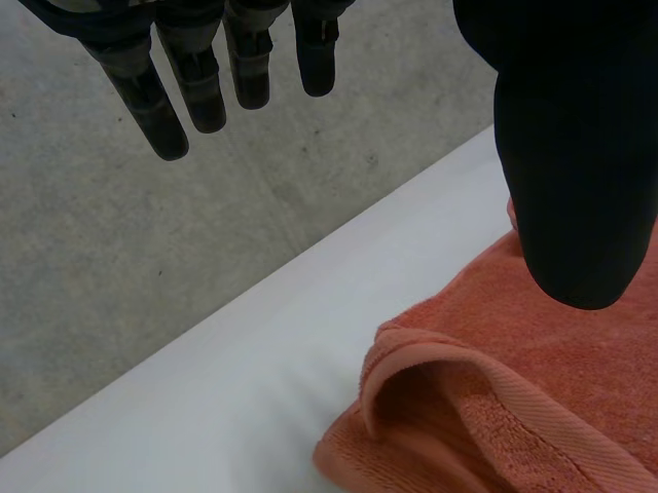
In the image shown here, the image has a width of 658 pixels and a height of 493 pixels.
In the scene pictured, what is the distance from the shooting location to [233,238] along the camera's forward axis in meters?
0.661

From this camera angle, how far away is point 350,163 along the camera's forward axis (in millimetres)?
745

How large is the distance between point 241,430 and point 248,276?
0.357m

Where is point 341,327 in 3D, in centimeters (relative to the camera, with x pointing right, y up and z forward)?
(1.2, -7.8, 40.7)

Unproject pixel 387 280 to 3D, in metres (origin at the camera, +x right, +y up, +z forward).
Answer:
(0.063, -0.034, 0.445)

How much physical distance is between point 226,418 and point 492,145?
0.634 metres

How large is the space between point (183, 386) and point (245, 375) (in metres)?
0.097

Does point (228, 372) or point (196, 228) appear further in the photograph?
point (196, 228)

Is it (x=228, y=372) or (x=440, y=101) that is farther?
(x=440, y=101)

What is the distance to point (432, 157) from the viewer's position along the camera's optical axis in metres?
0.828

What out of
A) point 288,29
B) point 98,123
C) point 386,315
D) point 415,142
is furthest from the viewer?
point 415,142

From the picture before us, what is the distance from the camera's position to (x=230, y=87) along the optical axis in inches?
25.08

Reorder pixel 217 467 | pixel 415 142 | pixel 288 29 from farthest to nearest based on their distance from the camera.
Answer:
pixel 415 142 → pixel 288 29 → pixel 217 467

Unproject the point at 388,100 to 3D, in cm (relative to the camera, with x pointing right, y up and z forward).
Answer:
(11.1, 28.7, 77.0)

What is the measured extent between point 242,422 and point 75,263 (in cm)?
37.7

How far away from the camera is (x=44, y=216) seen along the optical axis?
0.544 metres

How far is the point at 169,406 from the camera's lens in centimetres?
44.1

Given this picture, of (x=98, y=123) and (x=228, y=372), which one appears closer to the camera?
(x=228, y=372)

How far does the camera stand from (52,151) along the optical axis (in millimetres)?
543

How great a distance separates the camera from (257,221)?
67.7cm

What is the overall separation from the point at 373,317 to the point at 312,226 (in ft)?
1.167

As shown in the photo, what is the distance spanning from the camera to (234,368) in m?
0.447

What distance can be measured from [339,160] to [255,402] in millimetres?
483
